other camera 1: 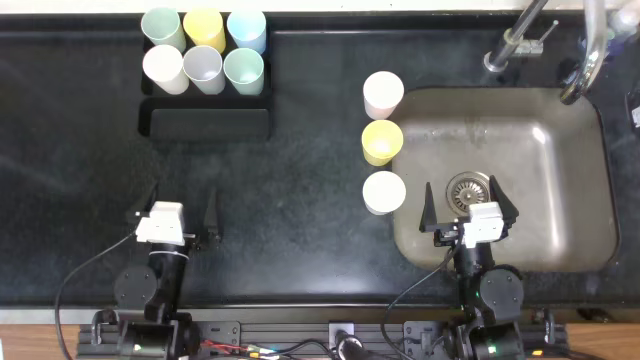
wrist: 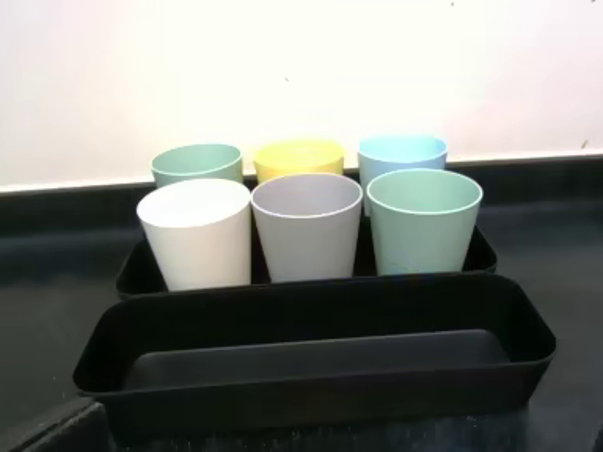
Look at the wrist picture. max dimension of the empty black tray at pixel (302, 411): 27.2 cm
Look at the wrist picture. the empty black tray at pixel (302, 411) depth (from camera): 27.8 cm
